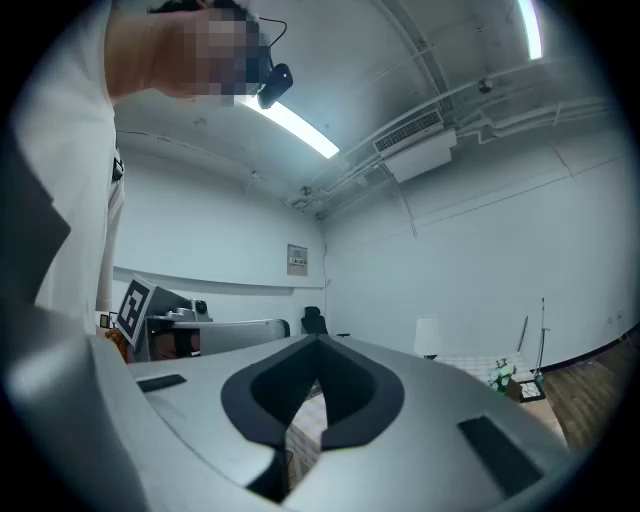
[INFO] real distance the point at (359, 192) to the point at (426, 188): 1.2m
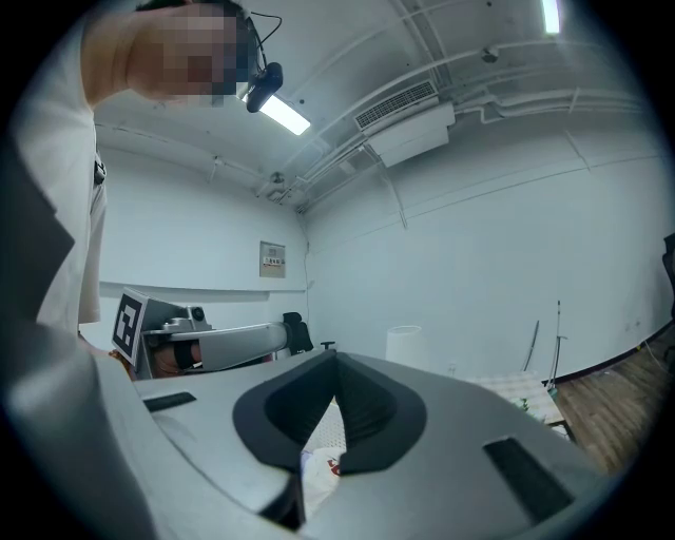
[INFO] real distance the point at (410, 341) to the point at (355, 161): 2.6m
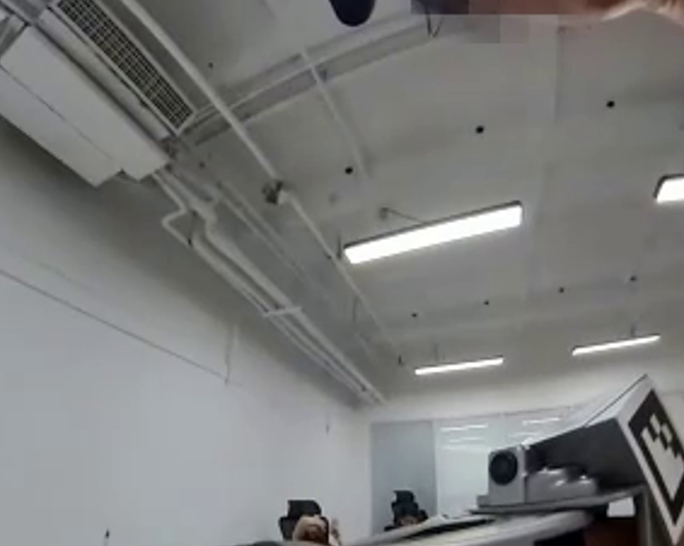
[INFO] real distance the point at (392, 141) to the point at (78, 49): 2.1m
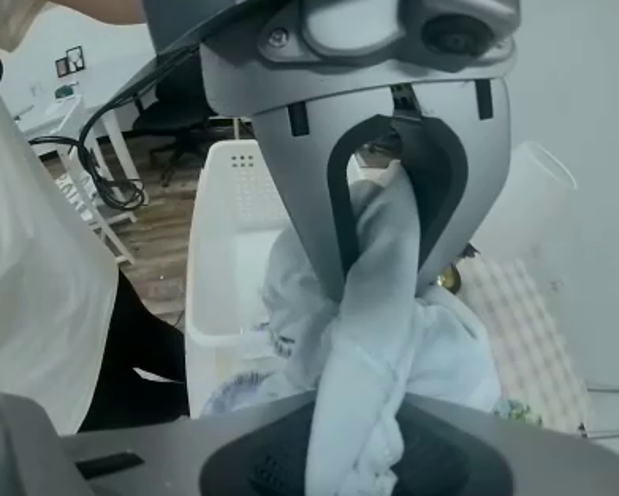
[INFO] real distance the point at (138, 289) to the point at (501, 306): 1.7m
